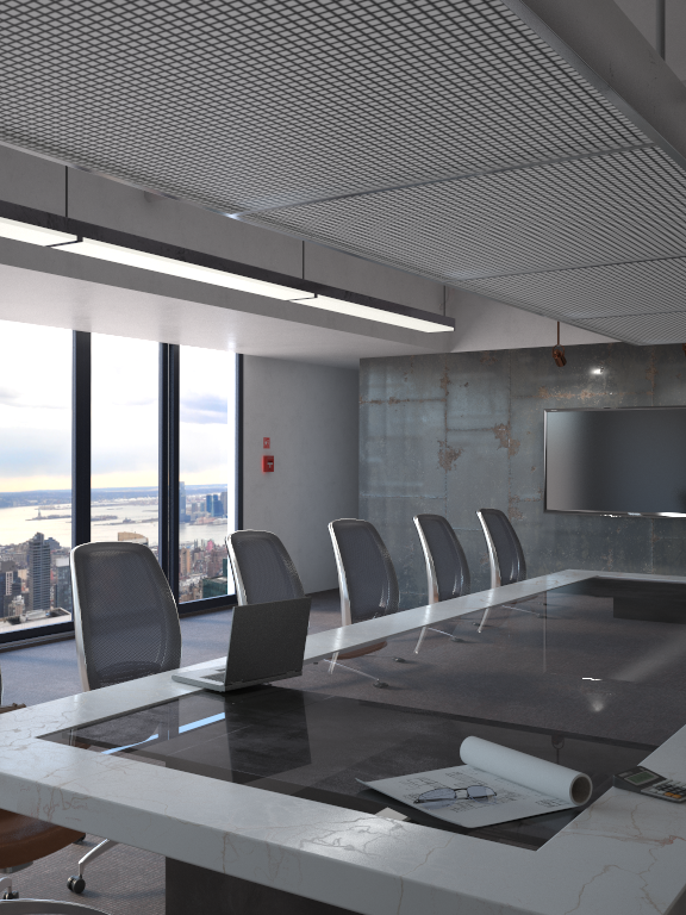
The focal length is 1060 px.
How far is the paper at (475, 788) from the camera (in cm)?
236.0
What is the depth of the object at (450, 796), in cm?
228.1
